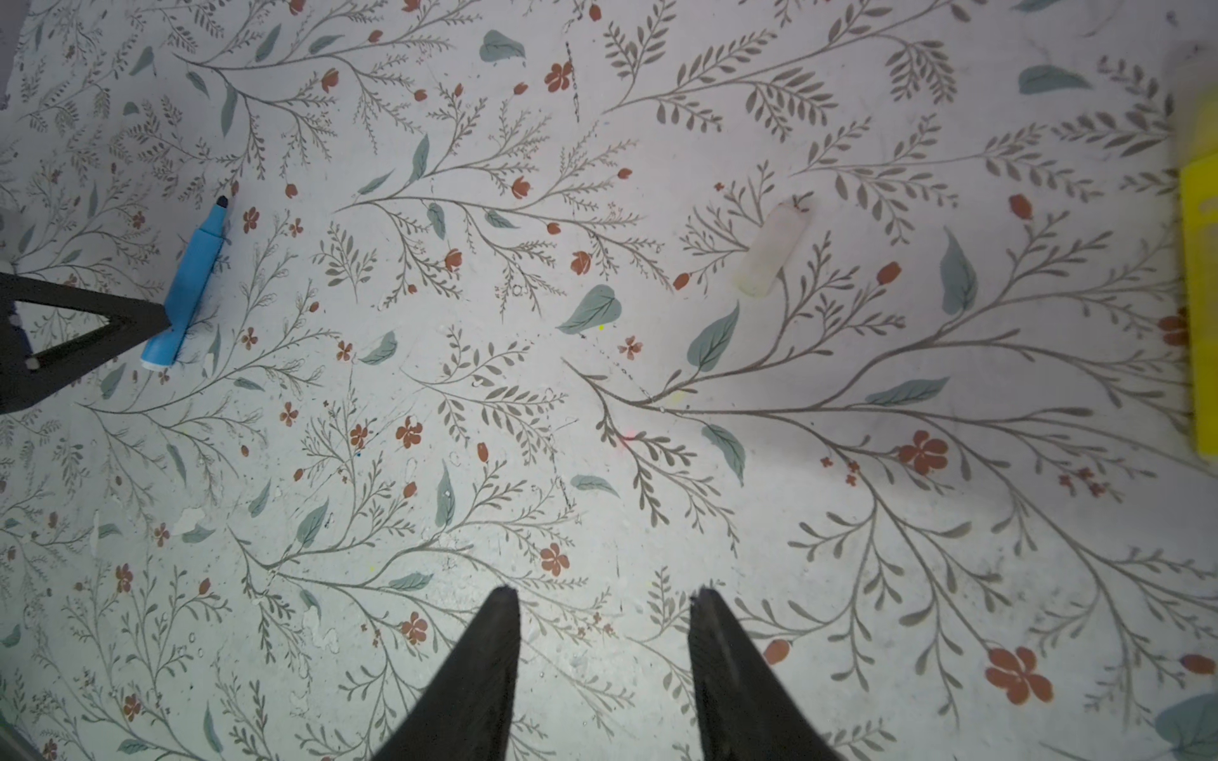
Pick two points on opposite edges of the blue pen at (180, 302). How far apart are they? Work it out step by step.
Real size ≈ 12.2 cm
Opposite edges: (153, 369), (225, 198)
Size in the image = sqrt((225 - 153)^2 + (369 - 198)^2) = 186 px
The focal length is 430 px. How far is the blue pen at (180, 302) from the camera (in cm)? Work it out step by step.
Depth = focal length * real size / size in the image = 430 * 12.2 / 186 = 28.2 cm
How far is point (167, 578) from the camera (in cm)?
28.3
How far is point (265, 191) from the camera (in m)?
0.29
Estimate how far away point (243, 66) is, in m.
0.32
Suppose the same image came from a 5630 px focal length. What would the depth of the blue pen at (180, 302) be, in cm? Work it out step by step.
Depth = focal length * real size / size in the image = 5630 * 12.2 / 186 = 369.3 cm
